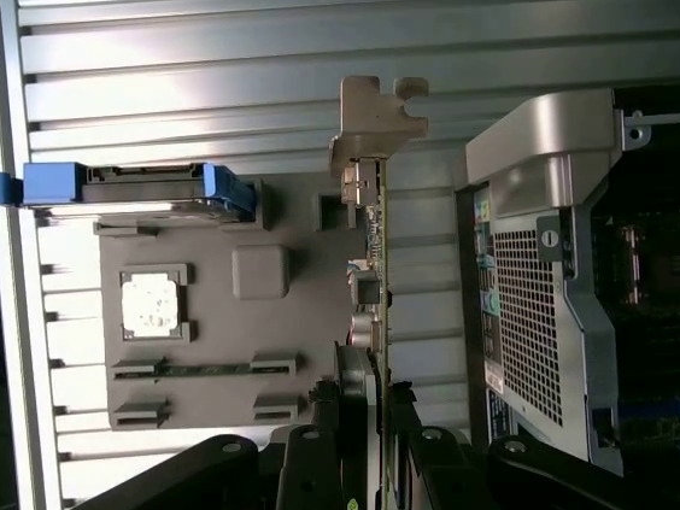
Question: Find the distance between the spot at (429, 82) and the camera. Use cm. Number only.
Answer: 40.0

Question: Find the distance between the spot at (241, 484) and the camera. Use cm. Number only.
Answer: 9.6

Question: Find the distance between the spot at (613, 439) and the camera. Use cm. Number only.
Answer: 23.5

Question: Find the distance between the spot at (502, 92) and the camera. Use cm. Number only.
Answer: 40.2

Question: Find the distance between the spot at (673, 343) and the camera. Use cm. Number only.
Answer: 38.5

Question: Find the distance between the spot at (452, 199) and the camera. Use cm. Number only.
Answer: 39.9

